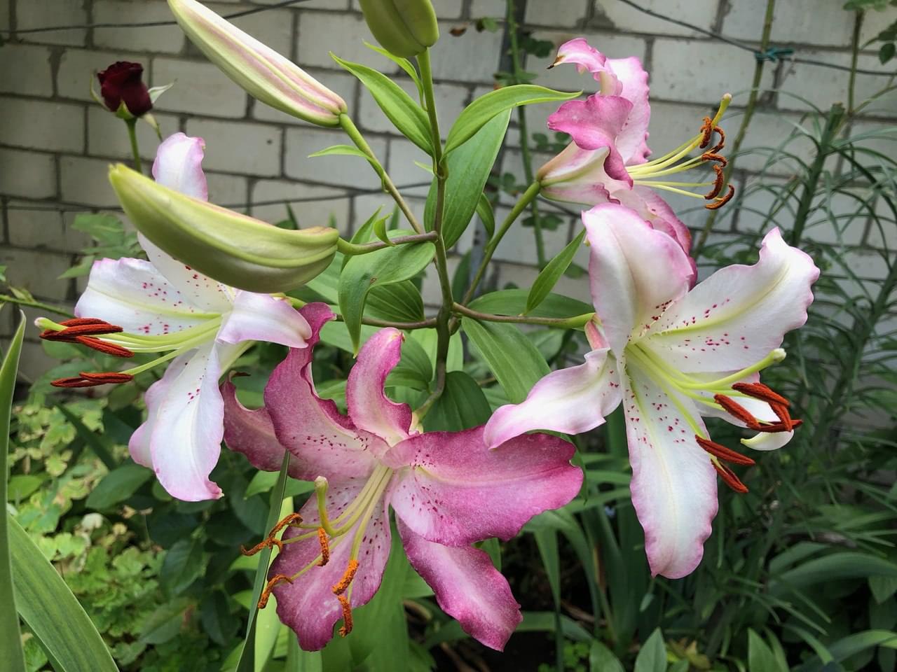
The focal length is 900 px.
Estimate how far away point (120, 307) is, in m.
0.588
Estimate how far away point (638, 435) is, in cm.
53.2
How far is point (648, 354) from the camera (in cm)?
56.0
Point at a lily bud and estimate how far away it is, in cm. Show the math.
Pixel: (223, 236)
Endpoints: (109, 181), (319, 272)
Apparent size = √((319 − 109)² + (272 − 181)²) = 229 px
Actual size ≈ 10.7 cm
Depth = focal length × actual size ÷ apparent size = 900 × 10.7 ÷ 229 = 42.1 cm
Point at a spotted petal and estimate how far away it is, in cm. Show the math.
Pixel: (667, 475)
Endpoints: (633, 362), (687, 573)
Apparent size = √((687 − 633)² + (573 − 362)²) = 218 px
Actual size ≈ 12.3 cm
Depth = focal length × actual size ÷ apparent size = 900 × 12.3 ÷ 218 = 50.8 cm
